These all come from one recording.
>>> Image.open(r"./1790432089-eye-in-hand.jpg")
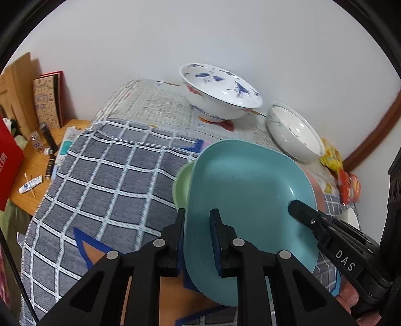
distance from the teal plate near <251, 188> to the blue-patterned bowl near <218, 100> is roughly 15.0 centimetres
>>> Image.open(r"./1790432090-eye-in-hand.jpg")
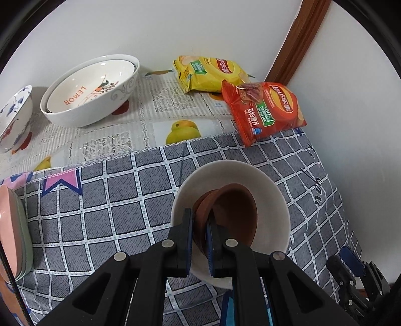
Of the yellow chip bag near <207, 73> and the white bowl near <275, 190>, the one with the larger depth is the yellow chip bag.
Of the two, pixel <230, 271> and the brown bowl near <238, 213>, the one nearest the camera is pixel <230, 271>.
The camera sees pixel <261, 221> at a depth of 15.8 centimetres.
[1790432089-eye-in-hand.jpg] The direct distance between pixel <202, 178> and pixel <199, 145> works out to 12.3 centimetres.
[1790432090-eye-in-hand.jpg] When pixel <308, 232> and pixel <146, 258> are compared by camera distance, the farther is pixel <308, 232>.
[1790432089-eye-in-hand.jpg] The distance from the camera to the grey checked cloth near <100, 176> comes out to 17.3 centimetres.
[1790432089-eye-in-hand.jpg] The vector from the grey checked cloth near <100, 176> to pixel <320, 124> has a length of 65.9 centimetres.
